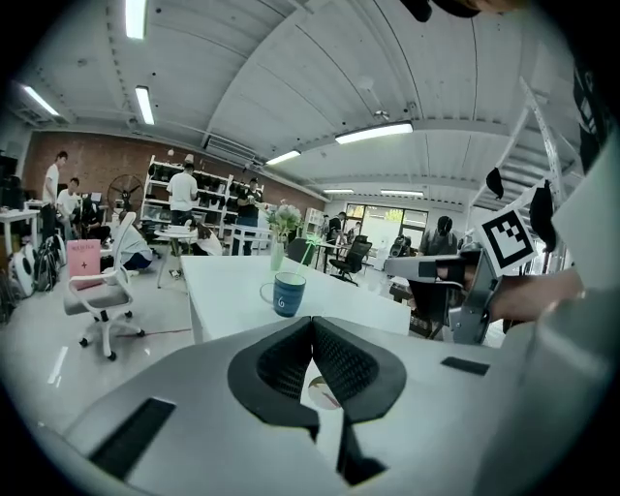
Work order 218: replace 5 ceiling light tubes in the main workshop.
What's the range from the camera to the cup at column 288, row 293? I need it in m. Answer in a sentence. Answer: From where the picture was taken, the cup at column 288, row 293 is about 0.37 m away.
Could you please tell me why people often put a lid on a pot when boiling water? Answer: A lid traps heat, so the water boils faster and uses less energy.
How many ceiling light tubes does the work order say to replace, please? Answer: 5 tubes
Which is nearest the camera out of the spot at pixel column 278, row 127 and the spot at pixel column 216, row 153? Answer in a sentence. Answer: The spot at pixel column 278, row 127 and the spot at pixel column 216, row 153 differ in depth, and the closer of them is the spot at pixel column 278, row 127.
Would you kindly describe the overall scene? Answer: This is a fisheye view of a busy indoor workspace with white tables, office chairs and shelves along a brick wall. Several people are standing or working in the background under bright ceiling lights. A dark gripper is in the foreground, facing a white table with a mug and a vase of flowers.
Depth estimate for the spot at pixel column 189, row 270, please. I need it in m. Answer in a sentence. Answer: From the lens, the spot at pixel column 189, row 270 is about 0.51 m away.
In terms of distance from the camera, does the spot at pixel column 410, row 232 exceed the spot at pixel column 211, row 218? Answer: yep
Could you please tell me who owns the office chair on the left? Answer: The photo can't show that.
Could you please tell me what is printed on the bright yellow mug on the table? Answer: The mug is blue, not yellow, with a small light marking.
